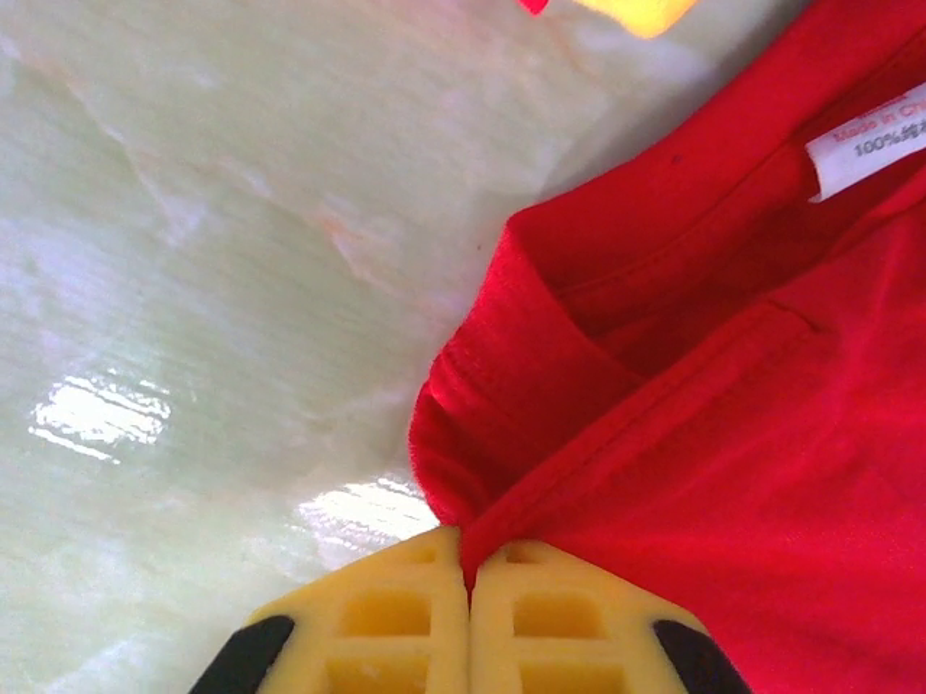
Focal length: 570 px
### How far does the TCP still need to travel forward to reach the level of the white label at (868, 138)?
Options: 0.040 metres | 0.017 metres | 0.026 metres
0.040 metres

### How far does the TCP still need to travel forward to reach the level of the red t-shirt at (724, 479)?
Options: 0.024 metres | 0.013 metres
0.013 metres

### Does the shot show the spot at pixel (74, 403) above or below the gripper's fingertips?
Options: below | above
above

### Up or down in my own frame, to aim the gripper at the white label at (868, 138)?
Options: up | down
up

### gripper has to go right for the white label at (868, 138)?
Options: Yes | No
Yes

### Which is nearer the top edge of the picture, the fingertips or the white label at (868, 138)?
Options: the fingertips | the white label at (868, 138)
the white label at (868, 138)

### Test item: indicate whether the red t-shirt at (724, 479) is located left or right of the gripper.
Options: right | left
right

